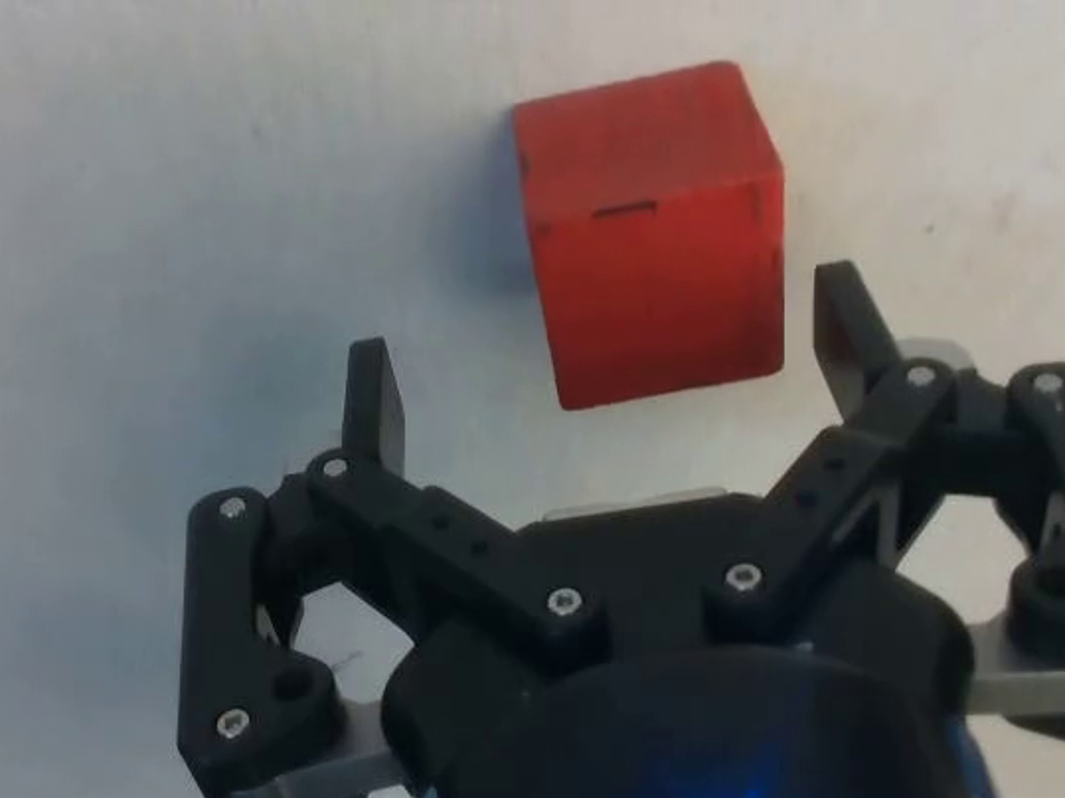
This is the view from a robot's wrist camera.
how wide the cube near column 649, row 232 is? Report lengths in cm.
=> 4.9 cm
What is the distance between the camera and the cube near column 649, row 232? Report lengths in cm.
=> 23.3 cm
